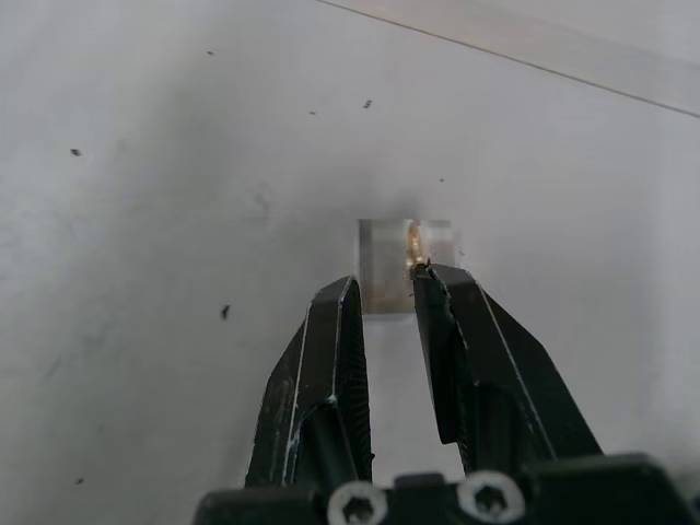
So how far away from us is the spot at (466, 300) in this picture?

Roughly 7.5 cm

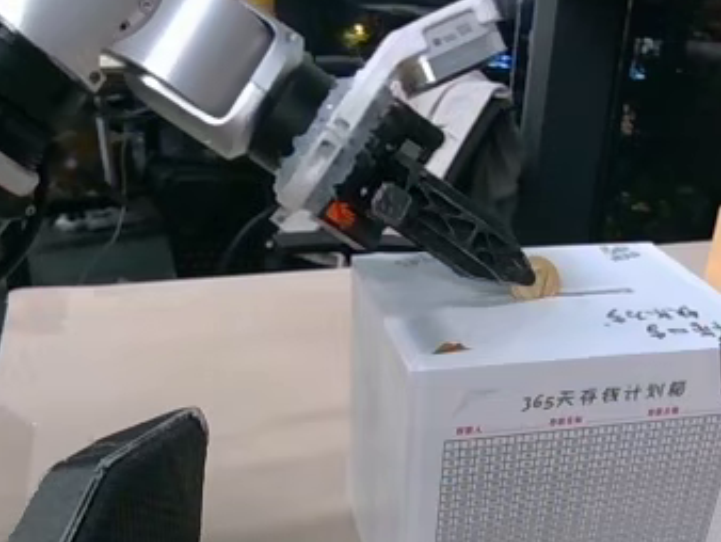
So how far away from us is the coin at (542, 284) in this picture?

Roughly 37.5 cm

